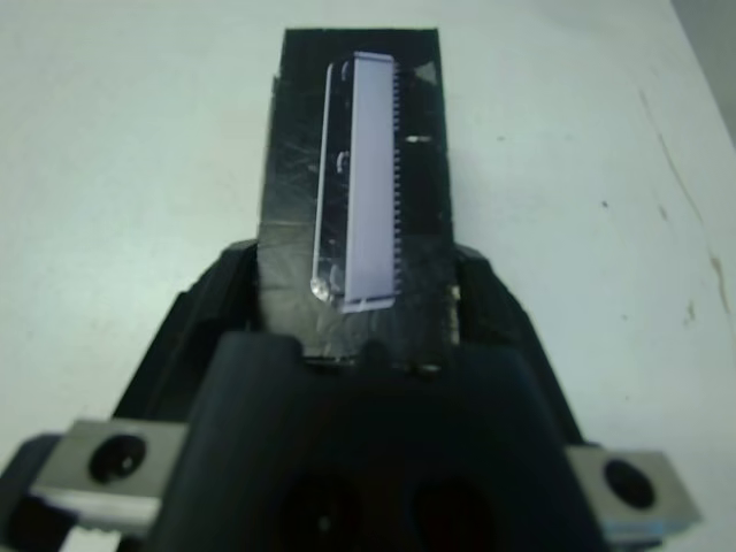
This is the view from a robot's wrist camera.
Operator: The surface at (381, 71) or the surface at (147, 223), which one's closer?
Robot: surface at (381, 71)
Operator: For this image, determine the depth of the surface at (200, 169). Answer in cm. Just the number.
Robot: 15
Operator: Please give distance of the surface at (105, 235) from the surface at (200, 169). Answer in cm. Just the number.
Robot: 5
Operator: Hey, which is nearer the camera, the surface at (615, 190) or the surface at (105, 235)?
Robot: surface at (105, 235)
Operator: How far away does the surface at (257, 173) sit from the point where this was shot (cm)? Just the number.
Robot: 15
Operator: I'm wondering how far the surface at (615, 190) is from the surface at (257, 173). Answer in cm. Just the number.
Robot: 18
Operator: Give the 3D distance separating the surface at (381, 71) and the surface at (147, 223). Answer in cm. Just the number.
Robot: 11
